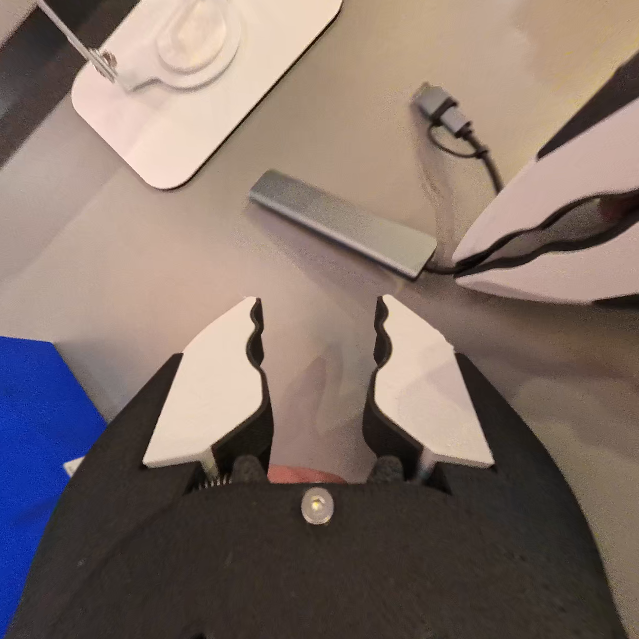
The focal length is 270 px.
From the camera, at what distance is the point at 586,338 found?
16.1 cm

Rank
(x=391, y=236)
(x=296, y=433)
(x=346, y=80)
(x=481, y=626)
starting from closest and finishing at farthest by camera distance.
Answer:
(x=481, y=626), (x=391, y=236), (x=296, y=433), (x=346, y=80)

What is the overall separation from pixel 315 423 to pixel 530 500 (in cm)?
14.3

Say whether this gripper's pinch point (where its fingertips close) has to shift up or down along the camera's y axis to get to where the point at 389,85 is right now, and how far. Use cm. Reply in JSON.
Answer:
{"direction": "up", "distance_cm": 16.7}

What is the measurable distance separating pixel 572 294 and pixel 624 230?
0.03 metres

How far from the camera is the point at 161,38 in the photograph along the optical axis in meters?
0.23

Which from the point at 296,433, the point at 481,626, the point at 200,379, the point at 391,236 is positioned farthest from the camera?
the point at 296,433

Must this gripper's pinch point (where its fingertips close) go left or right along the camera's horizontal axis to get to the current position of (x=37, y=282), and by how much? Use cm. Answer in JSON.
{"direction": "left", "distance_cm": 25.4}

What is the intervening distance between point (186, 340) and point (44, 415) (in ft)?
0.31

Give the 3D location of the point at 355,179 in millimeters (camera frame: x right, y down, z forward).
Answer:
(27, -104, 199)

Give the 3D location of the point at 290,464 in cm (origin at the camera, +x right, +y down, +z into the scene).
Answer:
(-2.0, 10.0, 18.4)

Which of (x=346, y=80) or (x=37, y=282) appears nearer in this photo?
(x=346, y=80)

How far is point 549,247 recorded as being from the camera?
0.381 ft

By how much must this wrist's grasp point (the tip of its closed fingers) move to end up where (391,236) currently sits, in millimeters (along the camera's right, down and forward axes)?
(43, -40, 21)

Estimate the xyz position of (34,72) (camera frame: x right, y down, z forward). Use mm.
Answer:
(-287, -249, 270)

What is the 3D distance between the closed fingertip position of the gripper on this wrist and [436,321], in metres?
0.09

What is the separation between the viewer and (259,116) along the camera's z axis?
0.719 feet

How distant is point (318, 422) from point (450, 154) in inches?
8.19

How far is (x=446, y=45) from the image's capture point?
0.20 meters

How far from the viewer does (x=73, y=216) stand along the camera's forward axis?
0.24 meters

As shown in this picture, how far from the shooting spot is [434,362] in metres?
0.09

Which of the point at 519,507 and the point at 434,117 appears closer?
the point at 519,507

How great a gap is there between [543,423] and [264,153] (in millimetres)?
270

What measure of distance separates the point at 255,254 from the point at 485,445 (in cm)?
18.6

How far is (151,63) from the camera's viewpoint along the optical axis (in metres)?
0.23

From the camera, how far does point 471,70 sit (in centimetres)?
19.2

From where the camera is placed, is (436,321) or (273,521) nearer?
(273,521)
